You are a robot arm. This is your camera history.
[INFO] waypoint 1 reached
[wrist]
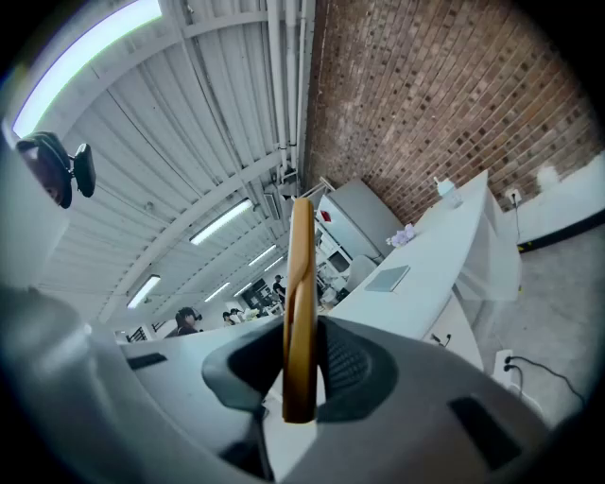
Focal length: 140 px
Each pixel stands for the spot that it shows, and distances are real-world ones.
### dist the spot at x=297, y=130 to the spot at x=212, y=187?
Approx. 1.59 m.

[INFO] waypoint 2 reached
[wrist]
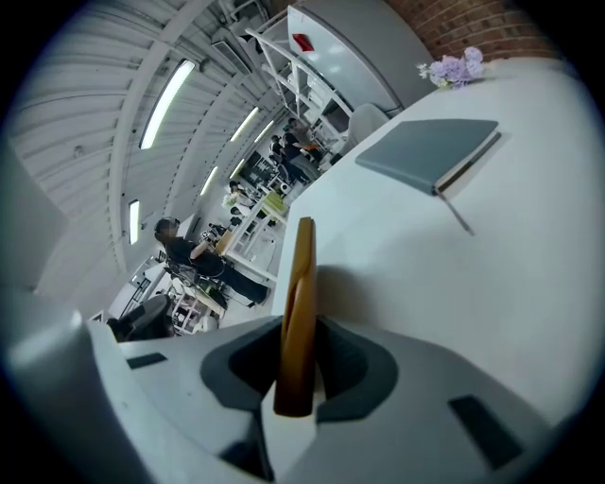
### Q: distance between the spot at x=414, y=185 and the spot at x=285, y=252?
Approx. 0.25 m.

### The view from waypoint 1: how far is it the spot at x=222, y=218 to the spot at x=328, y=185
Approx. 1.85 m.

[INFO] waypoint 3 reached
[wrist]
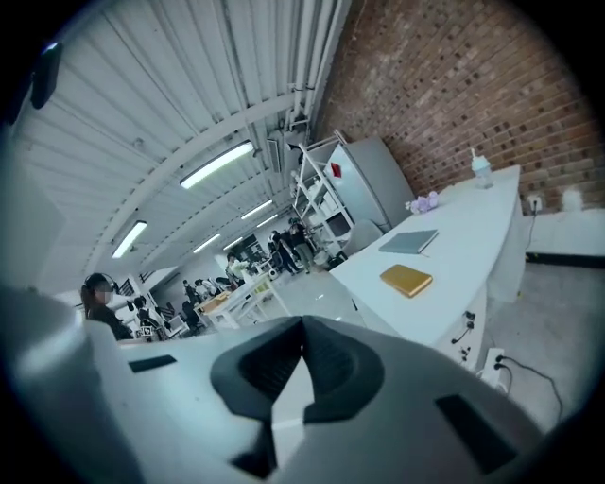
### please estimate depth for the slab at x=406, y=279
Approx. 0.33 m.

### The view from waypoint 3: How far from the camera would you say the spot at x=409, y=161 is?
Approx. 1.16 m.

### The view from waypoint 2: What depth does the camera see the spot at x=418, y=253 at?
Approx. 0.10 m.

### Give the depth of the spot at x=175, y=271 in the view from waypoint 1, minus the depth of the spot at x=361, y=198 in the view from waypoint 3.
1.45 m.

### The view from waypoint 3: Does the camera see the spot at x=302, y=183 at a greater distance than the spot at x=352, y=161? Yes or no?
Yes.

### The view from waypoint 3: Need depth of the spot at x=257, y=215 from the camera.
Approx. 4.60 m.

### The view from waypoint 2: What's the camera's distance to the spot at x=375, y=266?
Approx. 0.13 m.

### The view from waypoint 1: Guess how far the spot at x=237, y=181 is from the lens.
Approx. 2.13 m.

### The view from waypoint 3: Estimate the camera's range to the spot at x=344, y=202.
Approx. 1.69 m.

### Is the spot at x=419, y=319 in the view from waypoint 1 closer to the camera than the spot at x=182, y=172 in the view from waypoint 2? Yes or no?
Yes.

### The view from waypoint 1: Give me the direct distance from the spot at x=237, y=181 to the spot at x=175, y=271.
Approx. 2.76 m.

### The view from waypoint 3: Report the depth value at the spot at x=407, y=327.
Approx. 0.22 m.

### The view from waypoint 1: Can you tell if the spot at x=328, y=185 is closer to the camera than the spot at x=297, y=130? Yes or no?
No.

